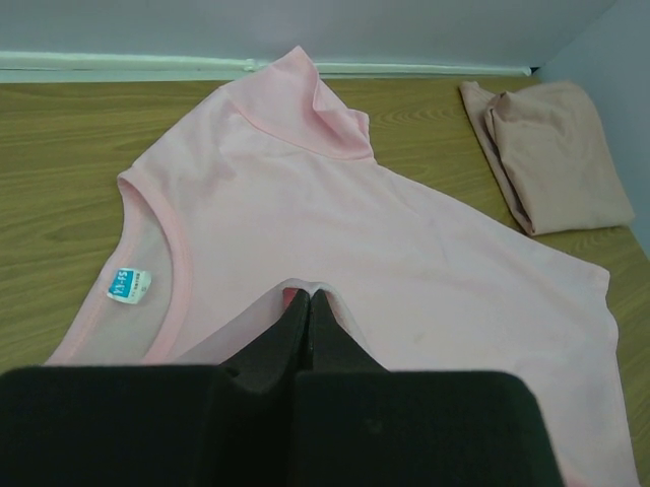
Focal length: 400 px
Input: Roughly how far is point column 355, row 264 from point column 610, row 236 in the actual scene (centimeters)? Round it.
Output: 45 cm.
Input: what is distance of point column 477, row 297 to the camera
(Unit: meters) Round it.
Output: 0.44 m.
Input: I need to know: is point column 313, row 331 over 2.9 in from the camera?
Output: Yes.
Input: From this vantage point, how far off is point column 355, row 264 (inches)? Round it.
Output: 15 in.
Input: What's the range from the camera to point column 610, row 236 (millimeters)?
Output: 592 mm.
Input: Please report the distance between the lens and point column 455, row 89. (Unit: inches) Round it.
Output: 22 in.
